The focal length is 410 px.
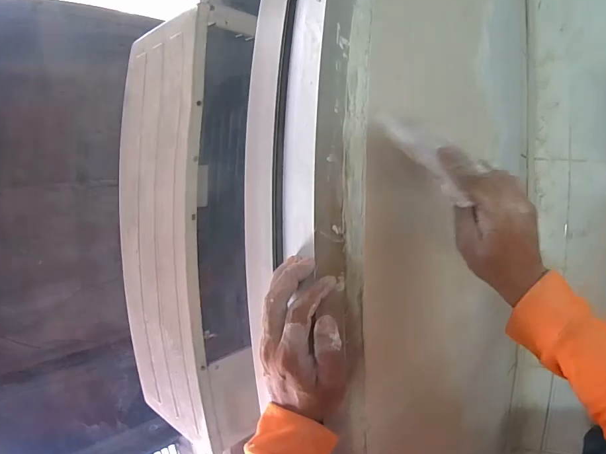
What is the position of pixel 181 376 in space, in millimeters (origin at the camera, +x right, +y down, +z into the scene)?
(-258, 283, 756)

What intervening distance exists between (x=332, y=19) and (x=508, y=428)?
1138mm

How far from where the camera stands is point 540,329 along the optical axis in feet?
1.043

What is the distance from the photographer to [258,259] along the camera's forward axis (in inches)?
16.53

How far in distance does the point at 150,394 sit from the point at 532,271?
0.899m

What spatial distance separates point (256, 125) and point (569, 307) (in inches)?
13.79

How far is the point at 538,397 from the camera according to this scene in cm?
93.1

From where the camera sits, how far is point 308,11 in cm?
37.0

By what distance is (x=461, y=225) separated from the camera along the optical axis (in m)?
0.353

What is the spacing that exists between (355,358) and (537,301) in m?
0.192

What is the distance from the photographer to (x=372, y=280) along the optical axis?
400mm

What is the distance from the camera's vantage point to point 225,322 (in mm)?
776

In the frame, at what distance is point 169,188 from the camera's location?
27.85 inches

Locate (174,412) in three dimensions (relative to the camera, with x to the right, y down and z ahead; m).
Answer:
(-0.313, 0.391, 0.819)

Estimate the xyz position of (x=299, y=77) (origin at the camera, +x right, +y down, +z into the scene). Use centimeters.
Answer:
(-1.0, -14.2, 37.6)

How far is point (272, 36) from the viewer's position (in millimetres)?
397

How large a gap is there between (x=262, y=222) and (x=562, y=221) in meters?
0.871
